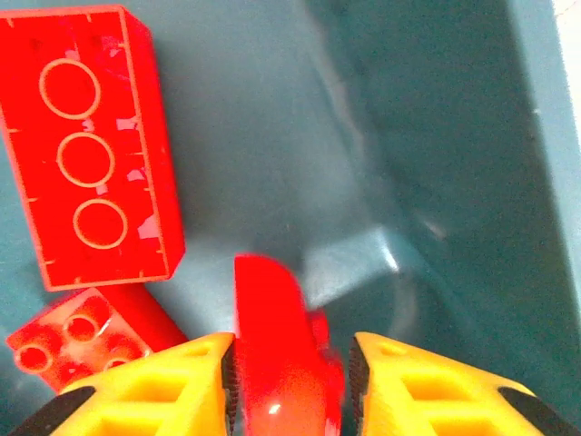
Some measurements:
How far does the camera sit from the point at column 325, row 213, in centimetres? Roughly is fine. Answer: 11 centimeters.
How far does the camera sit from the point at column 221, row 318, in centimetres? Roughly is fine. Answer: 12 centimeters.
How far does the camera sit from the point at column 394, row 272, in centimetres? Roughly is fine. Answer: 12 centimeters.
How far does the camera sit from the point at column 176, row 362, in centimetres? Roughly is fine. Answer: 7 centimeters.
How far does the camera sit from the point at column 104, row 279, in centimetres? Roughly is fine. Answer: 9 centimeters.
